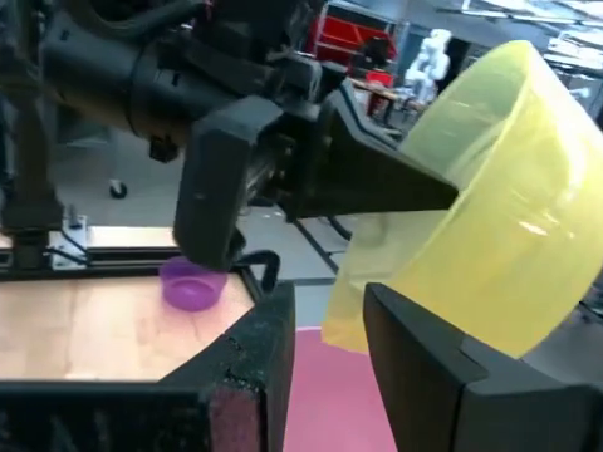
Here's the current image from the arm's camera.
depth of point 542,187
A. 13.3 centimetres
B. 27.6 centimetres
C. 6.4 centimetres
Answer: A. 13.3 centimetres
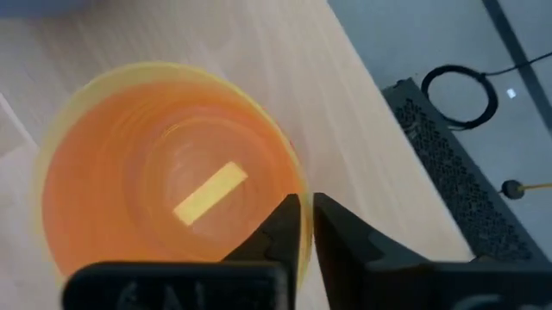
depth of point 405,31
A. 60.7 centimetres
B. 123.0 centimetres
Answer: B. 123.0 centimetres
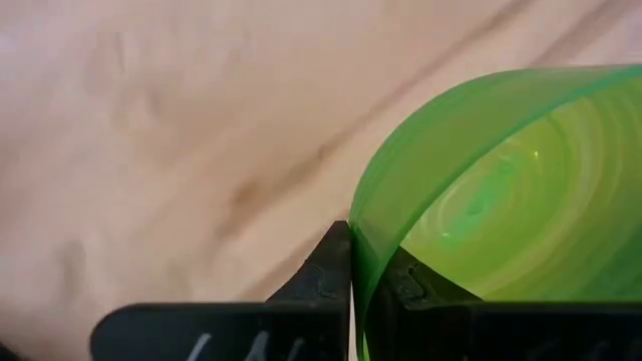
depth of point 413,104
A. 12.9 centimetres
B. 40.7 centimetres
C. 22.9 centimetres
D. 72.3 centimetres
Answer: C. 22.9 centimetres
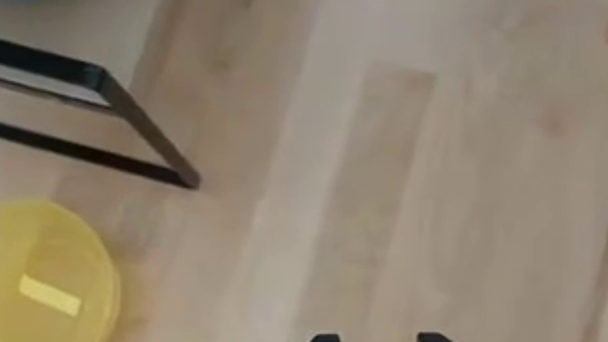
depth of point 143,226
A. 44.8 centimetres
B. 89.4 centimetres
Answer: A. 44.8 centimetres
